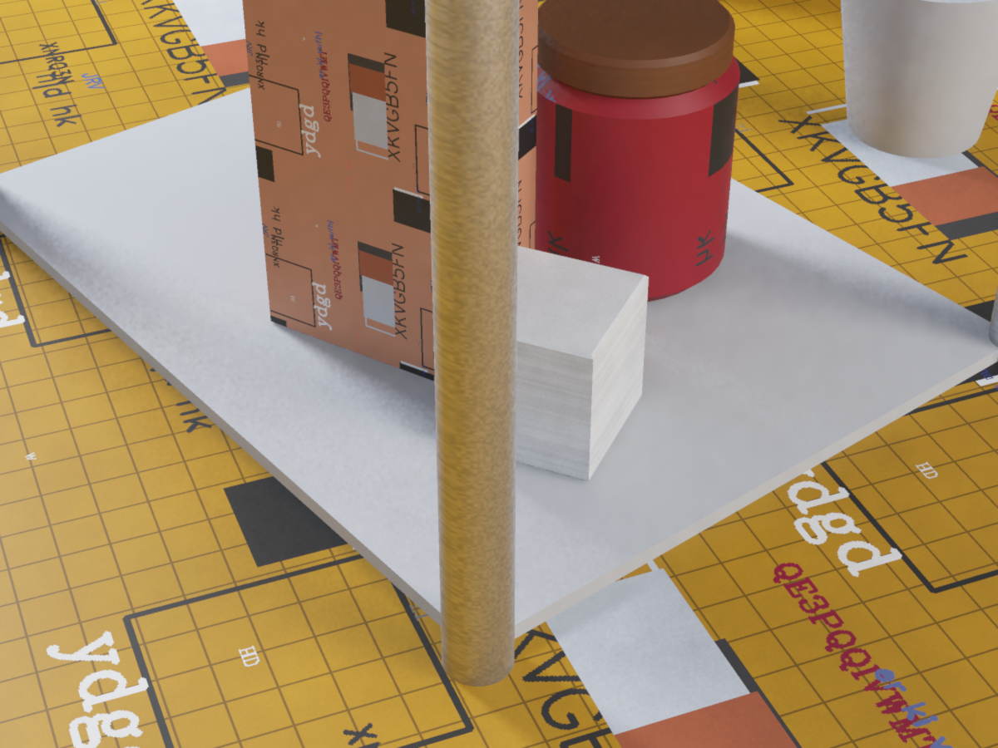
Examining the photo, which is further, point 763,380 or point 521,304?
point 763,380

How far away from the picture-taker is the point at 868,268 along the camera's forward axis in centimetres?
70.7

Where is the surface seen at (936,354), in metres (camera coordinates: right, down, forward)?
(0.158, -0.007, 0.661)

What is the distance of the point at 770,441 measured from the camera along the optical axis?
2.034 ft

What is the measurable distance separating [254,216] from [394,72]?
0.562 ft

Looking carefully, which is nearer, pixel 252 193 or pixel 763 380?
pixel 763 380

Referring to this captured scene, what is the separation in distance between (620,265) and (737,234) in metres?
0.077

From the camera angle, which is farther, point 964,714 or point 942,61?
point 942,61

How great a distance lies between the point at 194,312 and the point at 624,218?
16.4 centimetres

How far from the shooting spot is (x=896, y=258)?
2.370 ft

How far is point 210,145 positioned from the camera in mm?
783

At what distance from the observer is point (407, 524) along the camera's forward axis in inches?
23.06

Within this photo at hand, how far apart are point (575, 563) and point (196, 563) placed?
0.120 metres

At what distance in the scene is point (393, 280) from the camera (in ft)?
2.069

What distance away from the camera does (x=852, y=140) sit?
31.45 inches

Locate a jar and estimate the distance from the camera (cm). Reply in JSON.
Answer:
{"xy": [636, 135], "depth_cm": 63.8}

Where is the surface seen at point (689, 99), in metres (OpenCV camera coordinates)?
(0.066, -0.096, 0.639)

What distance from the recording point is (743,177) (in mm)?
774
